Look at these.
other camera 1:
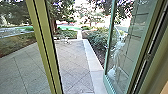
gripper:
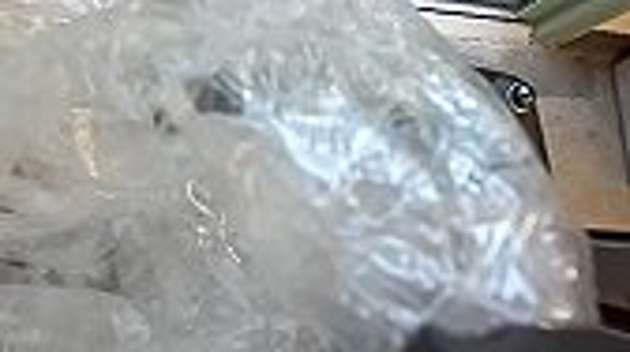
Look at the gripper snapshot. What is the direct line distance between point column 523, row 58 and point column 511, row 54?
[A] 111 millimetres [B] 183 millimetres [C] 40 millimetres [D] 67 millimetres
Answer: C
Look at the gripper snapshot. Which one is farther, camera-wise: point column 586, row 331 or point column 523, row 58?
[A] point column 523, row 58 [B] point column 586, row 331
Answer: A
